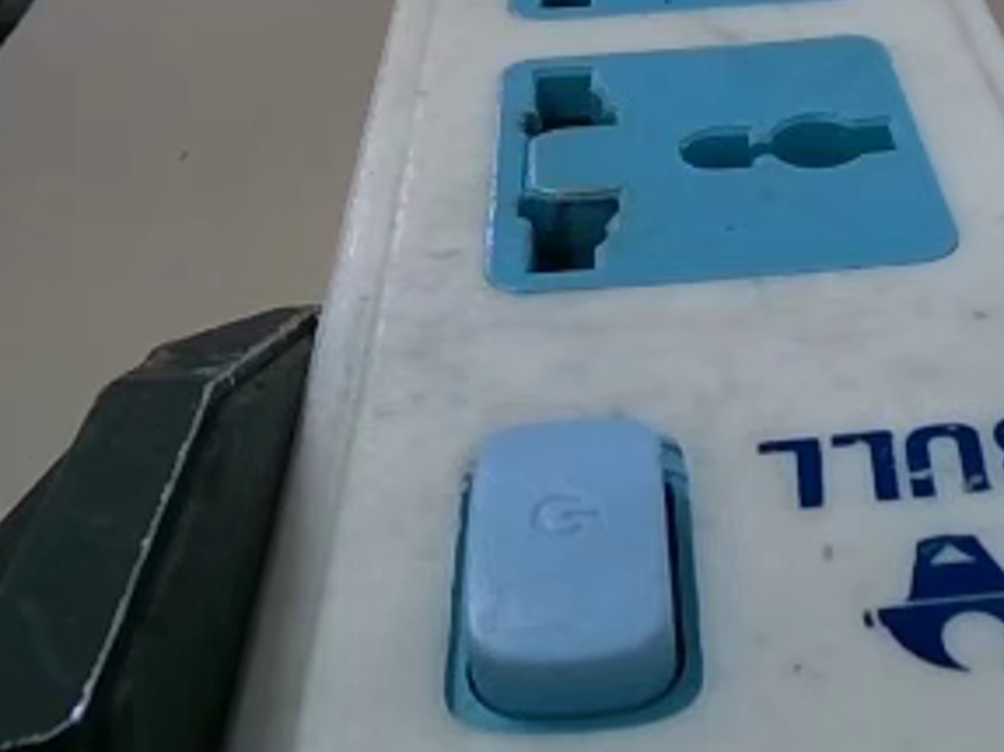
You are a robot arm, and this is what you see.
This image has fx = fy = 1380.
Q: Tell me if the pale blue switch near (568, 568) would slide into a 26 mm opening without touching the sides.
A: Yes
